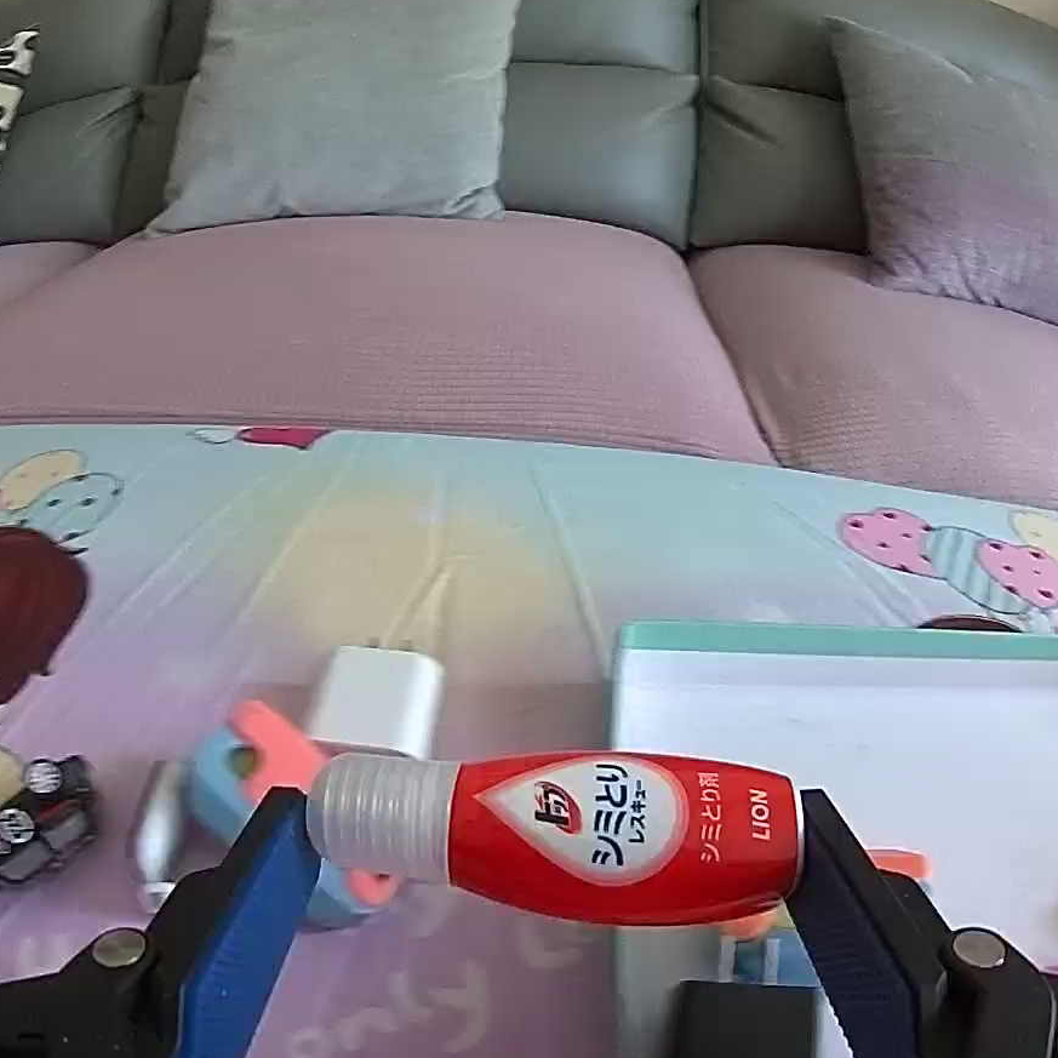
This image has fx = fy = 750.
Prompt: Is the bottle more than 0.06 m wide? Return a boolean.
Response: False

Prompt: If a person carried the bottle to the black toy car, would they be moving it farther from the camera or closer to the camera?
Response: farther

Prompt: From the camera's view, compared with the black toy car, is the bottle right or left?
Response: right

